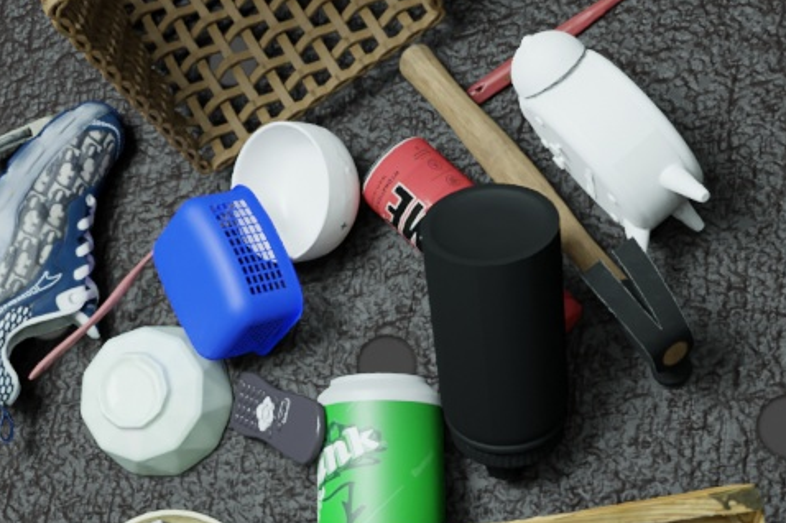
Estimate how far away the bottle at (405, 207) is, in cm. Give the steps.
Opposite edges: (379, 158), (574, 328)
Real size parallel to the image plane ≈ 18.4 cm
Size in pixels = √((574 - 379)² + (328 - 158)²) = 259 px
Focal length ≈ 1510 px
Depth = focal length × real size / size in pixels = 1510 × 18.4 / 259 = 107.3 cm
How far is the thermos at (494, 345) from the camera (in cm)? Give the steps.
Opposite edges: (486, 184), (507, 472)
Real size parallel to the image plane ≈ 19.0 cm
Size in pixels = √((507 - 486)² + (472 - 184)²) = 289 px
Depth = focal length × real size / size in pixels = 1510 × 19.0 / 289 = 99.3 cm
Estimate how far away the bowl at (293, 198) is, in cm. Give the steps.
Opposite edges: (256, 130), (343, 240)
Real size parallel to the image plane ≈ 10.4 cm
Size in pixels = √((343 - 256)² + (240 - 130)²) = 140 px
Depth = focal length × real size / size in pixels = 1510 × 10.4 / 140 = 112.2 cm
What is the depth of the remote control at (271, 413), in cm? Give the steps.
Opposite edges: (233, 394), (324, 440)
Real size parallel to the image plane ≈ 7.3 cm
Size in pixels = √((324 - 233)² + (440 - 394)²) = 102 px
Depth = focal length × real size / size in pixels = 1510 × 7.3 / 102 = 108.1 cm
